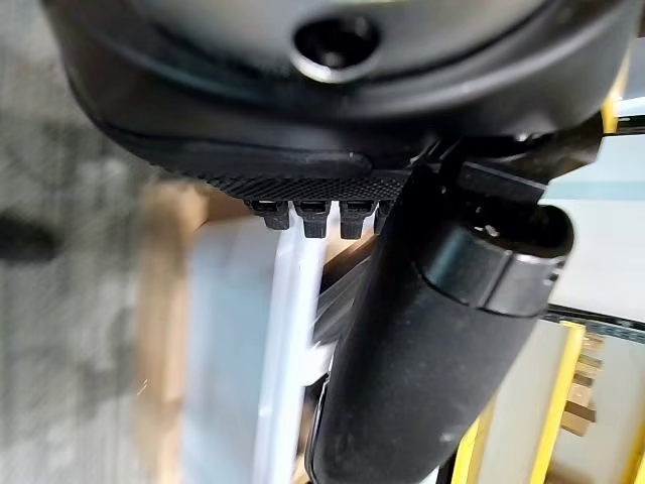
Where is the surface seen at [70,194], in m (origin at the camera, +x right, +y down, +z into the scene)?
(-0.431, -0.097, 0.489)

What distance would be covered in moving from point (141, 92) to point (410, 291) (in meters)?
0.06

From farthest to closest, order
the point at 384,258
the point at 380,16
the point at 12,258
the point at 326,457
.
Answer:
the point at 12,258 → the point at 326,457 → the point at 384,258 → the point at 380,16

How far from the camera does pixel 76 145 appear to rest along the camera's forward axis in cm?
48.1

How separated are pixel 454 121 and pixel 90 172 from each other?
2.068 feet

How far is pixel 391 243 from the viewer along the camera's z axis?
0.06 meters

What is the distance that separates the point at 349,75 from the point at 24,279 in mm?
650

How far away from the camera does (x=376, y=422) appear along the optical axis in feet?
0.24

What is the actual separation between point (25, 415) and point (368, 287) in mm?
730

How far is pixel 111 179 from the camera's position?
1.716 ft

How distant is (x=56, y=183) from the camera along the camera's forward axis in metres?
0.47

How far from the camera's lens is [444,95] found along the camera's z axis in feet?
0.15

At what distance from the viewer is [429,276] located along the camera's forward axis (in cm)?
5.7

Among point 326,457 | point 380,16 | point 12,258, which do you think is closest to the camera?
point 380,16

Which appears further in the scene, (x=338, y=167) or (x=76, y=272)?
(x=76, y=272)

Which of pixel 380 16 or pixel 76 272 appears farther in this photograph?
pixel 76 272

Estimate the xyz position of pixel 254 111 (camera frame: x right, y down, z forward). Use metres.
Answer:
(-0.014, -0.024, 0.050)

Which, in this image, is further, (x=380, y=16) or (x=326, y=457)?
(x=326, y=457)

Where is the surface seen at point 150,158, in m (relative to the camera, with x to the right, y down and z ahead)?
(-0.037, -0.019, 0.061)

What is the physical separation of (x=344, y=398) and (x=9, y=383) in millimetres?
683

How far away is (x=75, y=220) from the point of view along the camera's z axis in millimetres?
501

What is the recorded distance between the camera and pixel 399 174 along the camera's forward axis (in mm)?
64

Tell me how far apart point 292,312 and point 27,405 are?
56.1 cm
